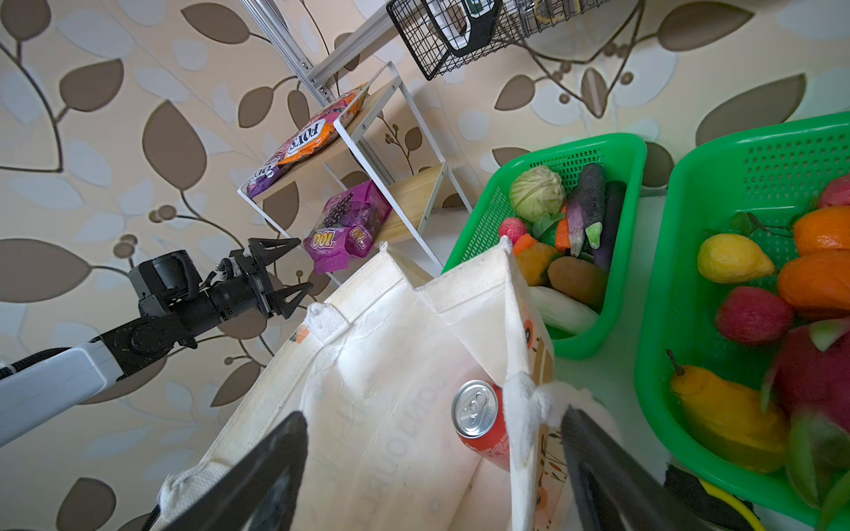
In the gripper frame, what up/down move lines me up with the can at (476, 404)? down 7.0 inches
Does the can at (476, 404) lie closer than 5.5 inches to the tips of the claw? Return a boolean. false
